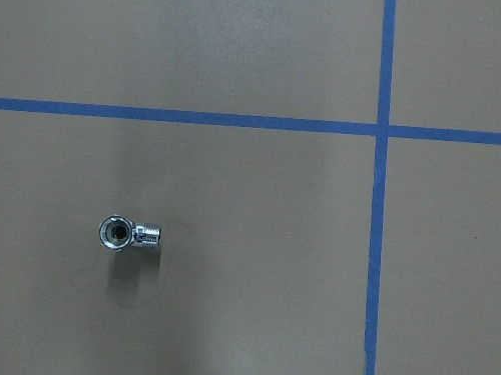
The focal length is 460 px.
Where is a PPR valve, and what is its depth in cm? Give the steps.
Position in the image: (119, 232)
Opposite edges: (99, 233), (160, 233)
Size in the image = 160 - 99 = 61 px
True size ≈ 4.6 cm
Distance = focal length * true size / size in the image = 460 * 4.6 / 61 = 34.7 cm
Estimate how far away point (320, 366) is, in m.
0.378
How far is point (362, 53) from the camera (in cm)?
39.3
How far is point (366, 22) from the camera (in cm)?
39.5
